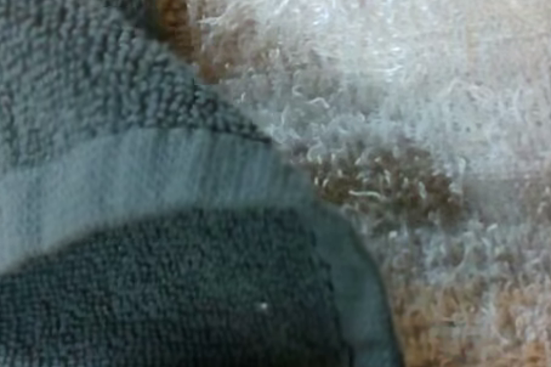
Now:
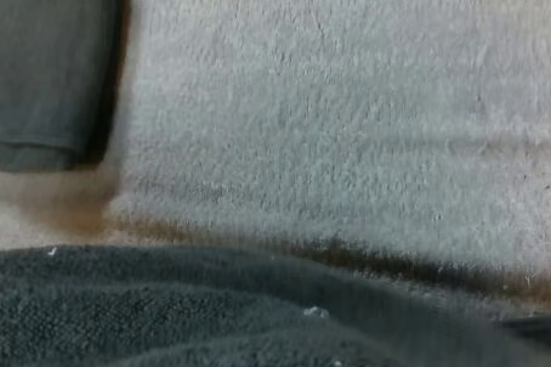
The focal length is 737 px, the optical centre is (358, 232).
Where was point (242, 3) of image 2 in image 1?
out of view
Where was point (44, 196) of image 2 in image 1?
out of view
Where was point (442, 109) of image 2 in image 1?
out of view
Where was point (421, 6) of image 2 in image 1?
out of view
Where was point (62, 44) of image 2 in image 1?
out of view
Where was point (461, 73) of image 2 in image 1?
out of view
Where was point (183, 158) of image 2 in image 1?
out of view
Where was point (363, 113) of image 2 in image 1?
out of view
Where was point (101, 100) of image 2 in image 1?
out of view
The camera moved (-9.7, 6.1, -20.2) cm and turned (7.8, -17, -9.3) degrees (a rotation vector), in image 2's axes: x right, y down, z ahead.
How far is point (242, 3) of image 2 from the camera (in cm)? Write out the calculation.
Same point in image 1: out of view, so can't triangulate
Depth by eye ~ 49.2 cm
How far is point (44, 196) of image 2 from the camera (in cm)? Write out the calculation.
Same point in image 1: out of view, so can't triangulate
Depth by eye ~ 58.1 cm
